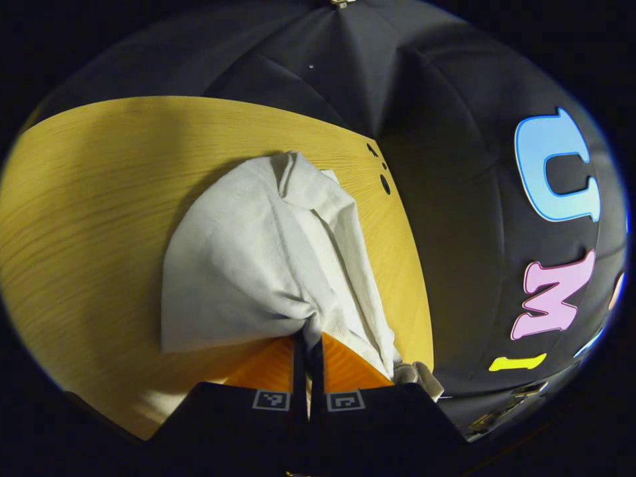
less depth (the white trousers located at x=256, y=259 vs pixel x=330, y=175) ... white trousers located at x=256, y=259
Euclidean the white trousers located at x=256, y=259–pixel x=387, y=224 (cm) ... 31
pixel x=244, y=182 distance to camera (cm) ... 13
estimated 3D distance, pixel x=191, y=140 to pixel x=489, y=241 (cm) ... 64
